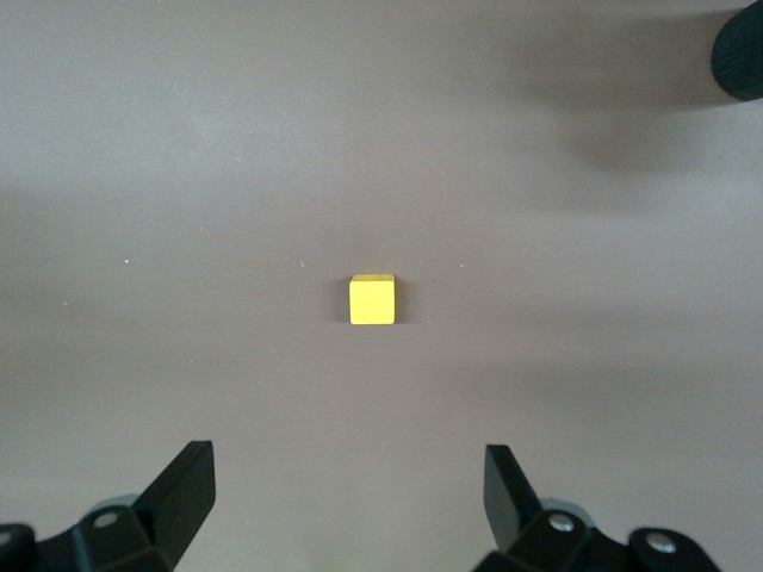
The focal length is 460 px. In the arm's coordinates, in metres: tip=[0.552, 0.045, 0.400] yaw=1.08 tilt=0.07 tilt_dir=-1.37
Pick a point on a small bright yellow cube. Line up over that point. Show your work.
Small bright yellow cube: pixel (372, 291)
Going straight down, the gripper lands at: (388, 290)
Error right in the picture ≈ -0.018 m
Error up in the picture ≈ 0.000 m
Picture right, in the arm's axes = (cos(yaw), sin(yaw)) = (cos(1.08), sin(1.08)) = (0.471, 0.882)
Picture up, in the arm's axes = (-sin(yaw), cos(yaw)) = (-0.882, 0.471)
Move = error right × picture right + error up × picture up = -0.018 × (0.471, 0.882) + 0.000 × (-0.882, 0.471) = (-0.008, -0.016) m
Target = tip + move = (0.552, 0.045) + (-0.008, -0.016) = (0.544, 0.029) m
Distance to move = √((-0.008)² + (-0.016)²) = 0.018 m
Lined up to begin with (within 0.02 m)? 0.018 < 0.02, so yes
